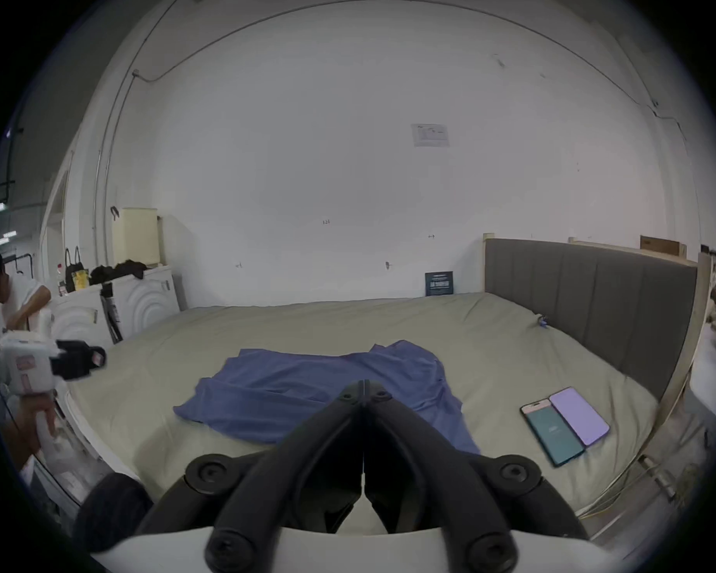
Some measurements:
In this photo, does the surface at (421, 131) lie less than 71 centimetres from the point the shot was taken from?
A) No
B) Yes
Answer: A)
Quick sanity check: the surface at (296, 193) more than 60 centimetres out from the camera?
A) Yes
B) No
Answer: A)
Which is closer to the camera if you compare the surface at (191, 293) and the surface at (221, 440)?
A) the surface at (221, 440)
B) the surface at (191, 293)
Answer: A)
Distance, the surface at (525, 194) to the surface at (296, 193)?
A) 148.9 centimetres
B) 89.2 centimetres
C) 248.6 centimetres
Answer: A)
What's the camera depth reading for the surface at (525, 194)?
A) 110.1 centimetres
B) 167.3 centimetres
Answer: A)
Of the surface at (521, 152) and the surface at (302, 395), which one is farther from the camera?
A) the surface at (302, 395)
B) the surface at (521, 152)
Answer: B)
